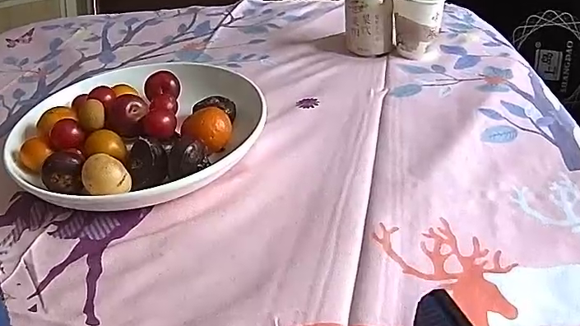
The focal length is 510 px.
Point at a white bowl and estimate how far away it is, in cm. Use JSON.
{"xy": [199, 81], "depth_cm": 56.4}
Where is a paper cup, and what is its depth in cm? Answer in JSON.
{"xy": [418, 7], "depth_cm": 57.3}
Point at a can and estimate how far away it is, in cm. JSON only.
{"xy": [368, 7], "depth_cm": 60.6}
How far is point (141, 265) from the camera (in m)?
0.36
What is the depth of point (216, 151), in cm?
46.4
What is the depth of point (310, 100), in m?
0.55
